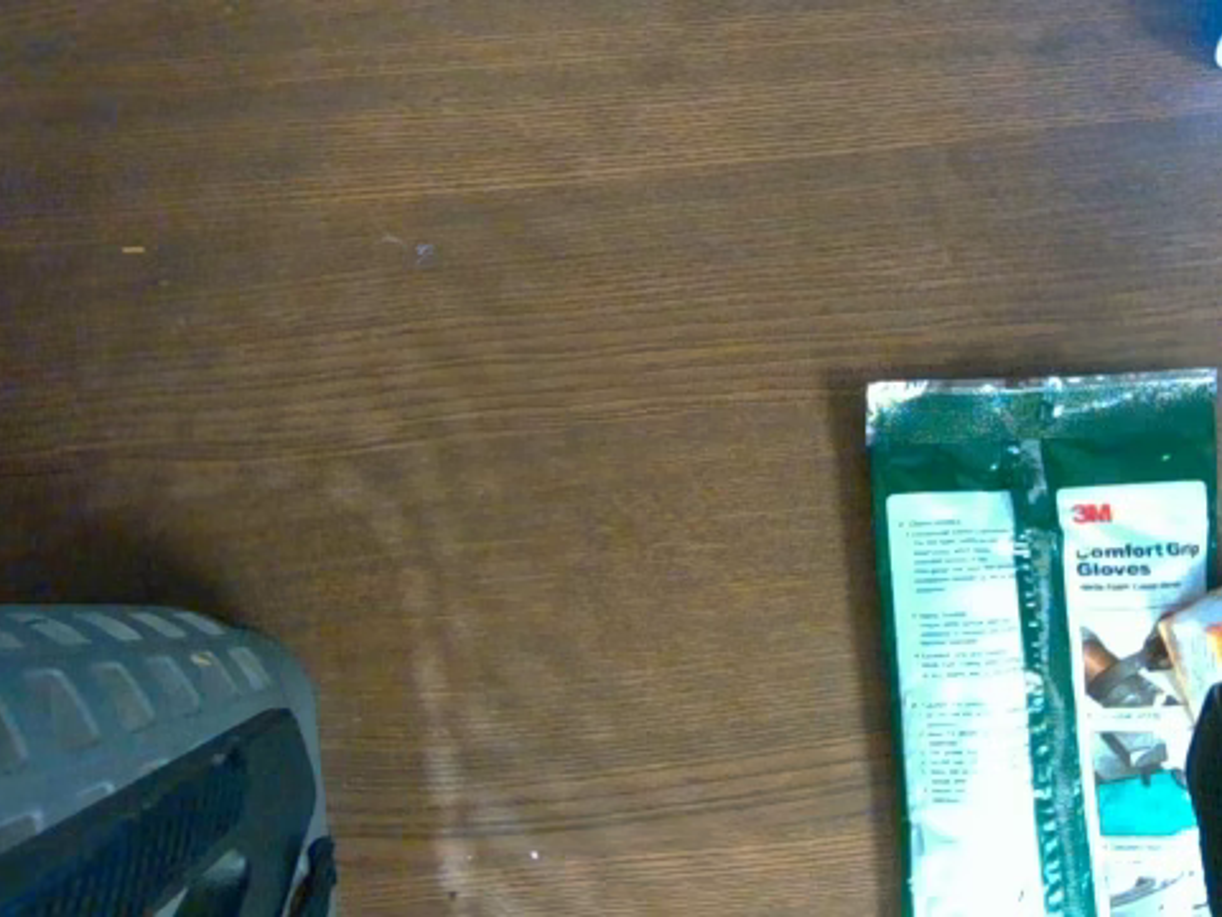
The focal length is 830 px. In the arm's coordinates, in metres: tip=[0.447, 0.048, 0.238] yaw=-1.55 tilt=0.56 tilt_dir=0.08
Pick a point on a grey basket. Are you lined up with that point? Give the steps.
Grey basket: at (70, 691)
Going straight down, the gripper lands at: (749, 606)
Gap right in the image ≈ -0.183 m
Gap up in the image ≈ -0.018 m
Image right, in the arm's axes = (cos(yaw), sin(yaw)) = (cos(-1.55), sin(-1.55)) = (0.021, -1.000)
Image up, in the arm's axes = (-sin(yaw), cos(yaw)) = (1.000, 0.021)
Move = gap right × image right + gap up × image up = -0.183 × (0.021, -1.000) + (-0.018) × (1.000, 0.021) = (-0.022, 0.183) m
Target = tip + move = (0.447, 0.048) + (-0.022, 0.183) = (0.425, 0.231) m
Length of the move = √((-0.022)² + 0.183²) = 0.184 m
Lined up (within 0.02 m)? 0.184 ≥ 0.02, so no
